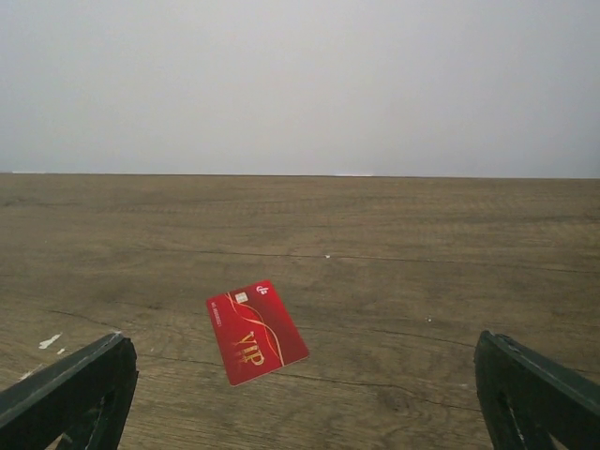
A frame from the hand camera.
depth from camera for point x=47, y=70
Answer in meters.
0.488 meters
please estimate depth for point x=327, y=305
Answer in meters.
0.281 meters
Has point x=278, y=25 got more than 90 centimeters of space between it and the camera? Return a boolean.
false
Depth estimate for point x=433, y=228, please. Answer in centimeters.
35.7 centimeters
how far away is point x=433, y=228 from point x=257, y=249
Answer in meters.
0.173 meters
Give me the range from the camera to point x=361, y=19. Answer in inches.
15.6 inches
